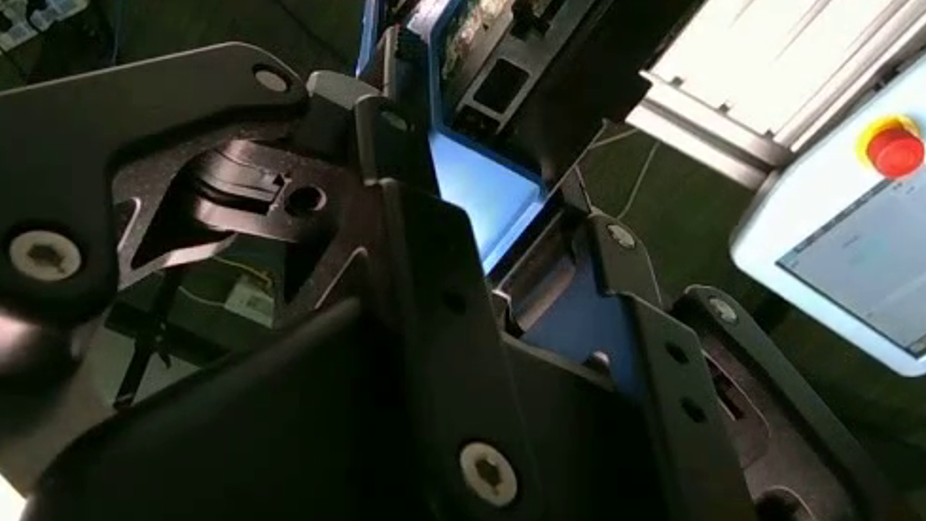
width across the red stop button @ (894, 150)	30 millimeters
